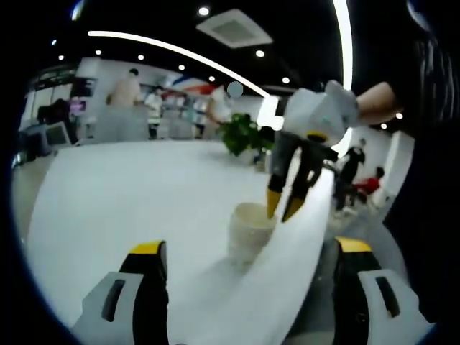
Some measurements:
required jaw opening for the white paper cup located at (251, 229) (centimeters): 6
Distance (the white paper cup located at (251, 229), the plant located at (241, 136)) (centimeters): 69
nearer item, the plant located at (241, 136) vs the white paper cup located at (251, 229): white paper cup
